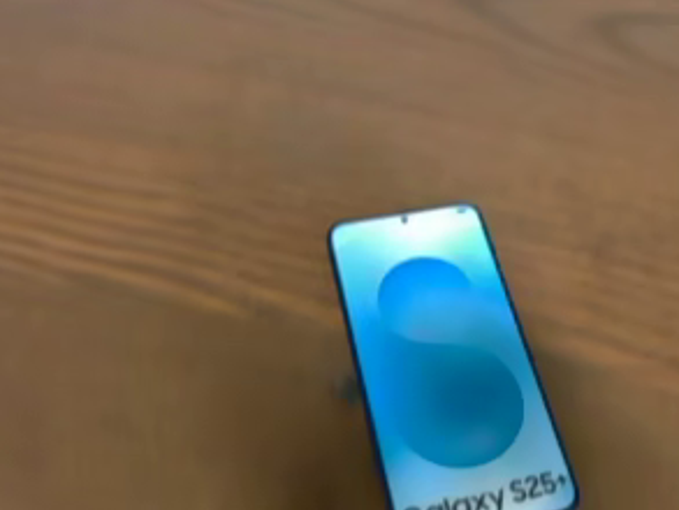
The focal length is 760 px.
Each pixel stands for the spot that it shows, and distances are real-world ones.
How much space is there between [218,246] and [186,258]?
1.5 centimetres

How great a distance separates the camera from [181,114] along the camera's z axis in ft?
1.367

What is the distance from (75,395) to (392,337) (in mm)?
128

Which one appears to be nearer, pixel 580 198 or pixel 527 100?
pixel 580 198

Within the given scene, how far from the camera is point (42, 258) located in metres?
0.365

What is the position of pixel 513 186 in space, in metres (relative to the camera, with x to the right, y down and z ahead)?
(0.091, -0.036, 0.389)

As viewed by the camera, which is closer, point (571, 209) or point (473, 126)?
point (571, 209)

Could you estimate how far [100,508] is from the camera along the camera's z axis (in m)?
0.299

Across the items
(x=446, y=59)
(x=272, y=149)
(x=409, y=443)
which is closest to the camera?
(x=409, y=443)

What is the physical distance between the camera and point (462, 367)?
1.041 feet

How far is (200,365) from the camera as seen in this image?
33.2 cm

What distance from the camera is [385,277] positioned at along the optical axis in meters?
0.345

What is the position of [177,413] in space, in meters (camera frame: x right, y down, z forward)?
(-0.063, 0.064, 0.320)

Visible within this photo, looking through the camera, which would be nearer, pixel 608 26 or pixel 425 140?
pixel 425 140

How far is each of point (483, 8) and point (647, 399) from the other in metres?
0.273

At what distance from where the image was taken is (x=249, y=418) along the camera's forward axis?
0.317 m

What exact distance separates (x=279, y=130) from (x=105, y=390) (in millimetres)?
158

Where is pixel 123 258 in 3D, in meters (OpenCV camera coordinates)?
(-0.093, 0.002, 0.364)

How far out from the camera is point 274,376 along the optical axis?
0.328m

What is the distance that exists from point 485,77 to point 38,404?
28.2cm

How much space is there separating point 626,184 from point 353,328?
174 millimetres

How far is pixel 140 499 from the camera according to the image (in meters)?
0.300

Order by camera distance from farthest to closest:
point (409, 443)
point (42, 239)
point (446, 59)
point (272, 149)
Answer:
point (446, 59)
point (272, 149)
point (42, 239)
point (409, 443)
